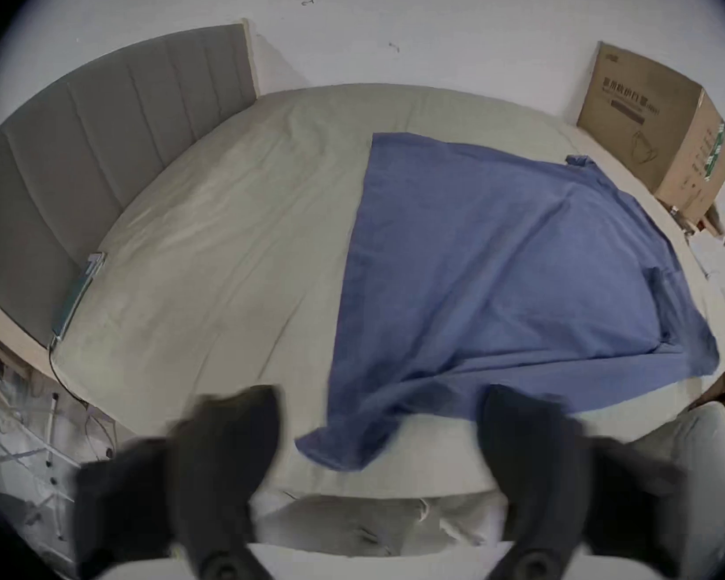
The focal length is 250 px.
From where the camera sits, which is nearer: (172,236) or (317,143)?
(172,236)

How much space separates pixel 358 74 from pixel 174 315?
1.073 m

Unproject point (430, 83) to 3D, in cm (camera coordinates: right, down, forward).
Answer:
(26.8, -84.9, 76.9)

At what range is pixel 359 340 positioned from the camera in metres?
0.190

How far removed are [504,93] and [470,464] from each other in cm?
125.5

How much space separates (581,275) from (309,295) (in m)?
0.295

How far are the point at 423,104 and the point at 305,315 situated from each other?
2.291 ft

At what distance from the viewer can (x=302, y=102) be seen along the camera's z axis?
2.060 feet

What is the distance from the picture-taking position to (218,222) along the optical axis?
0.934 ft

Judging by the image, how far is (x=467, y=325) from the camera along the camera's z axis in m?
0.189

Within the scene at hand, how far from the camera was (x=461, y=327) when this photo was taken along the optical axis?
187 mm

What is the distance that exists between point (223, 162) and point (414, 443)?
52.8 centimetres

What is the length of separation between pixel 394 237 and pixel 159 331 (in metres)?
0.261

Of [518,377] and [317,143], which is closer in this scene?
[518,377]

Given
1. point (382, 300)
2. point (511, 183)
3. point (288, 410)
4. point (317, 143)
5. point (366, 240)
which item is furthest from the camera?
point (317, 143)

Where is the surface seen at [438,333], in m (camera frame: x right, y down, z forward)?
(0.059, 0.034, 0.186)

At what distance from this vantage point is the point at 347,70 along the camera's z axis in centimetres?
75.6

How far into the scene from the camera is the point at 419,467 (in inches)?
5.27

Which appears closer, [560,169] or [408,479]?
[408,479]

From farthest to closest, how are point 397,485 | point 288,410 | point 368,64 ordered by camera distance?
1. point 368,64
2. point 288,410
3. point 397,485

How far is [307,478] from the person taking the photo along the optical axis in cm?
13.2

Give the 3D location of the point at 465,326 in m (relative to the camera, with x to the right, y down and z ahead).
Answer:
(0.082, 0.030, 0.188)

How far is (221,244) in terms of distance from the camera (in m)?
0.261
